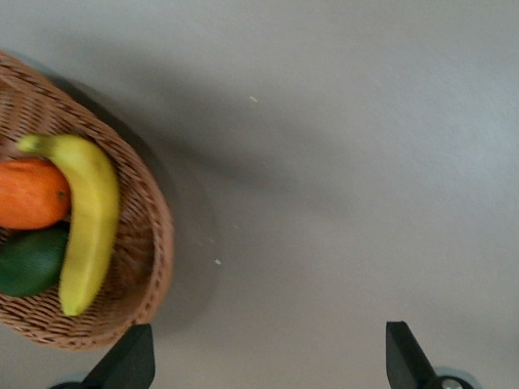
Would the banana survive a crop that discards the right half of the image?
yes

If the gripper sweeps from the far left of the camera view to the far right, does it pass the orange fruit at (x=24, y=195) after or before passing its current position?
before

